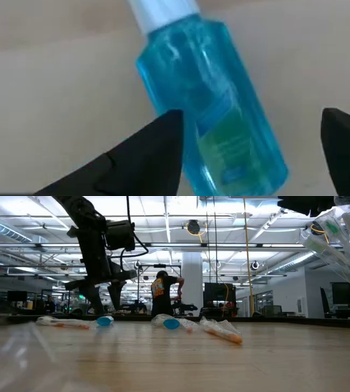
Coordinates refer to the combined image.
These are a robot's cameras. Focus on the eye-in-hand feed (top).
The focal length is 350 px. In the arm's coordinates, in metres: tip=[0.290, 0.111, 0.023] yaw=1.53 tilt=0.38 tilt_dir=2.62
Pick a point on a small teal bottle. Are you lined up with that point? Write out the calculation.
Small teal bottle: pixel (207, 109)
Spot straight below the gripper: (237, 111)
Offset right in the image ≈ -0.011 m
Offset up in the image ≈ 0.001 m
Image right, in the arm's axes = (cos(yaw), sin(yaw)) = (cos(1.53), sin(1.53)) = (0.041, 0.999)
Image up, in the arm's axes = (-sin(yaw), cos(yaw)) = (-0.999, 0.041)
Move = offset right · image right + offset up · image up = -0.011 · (0.041, 0.999) + 0.001 · (-0.999, 0.041) = (-0.001, -0.011) m
Target = tip + move = (0.290, 0.111) + (-0.001, -0.011) = (0.289, 0.100) m
Length of the move = √((-0.001)² + (-0.011)²) = 0.011 m
Lined up (within 0.02 m)? 0.011 < 0.02, so yes
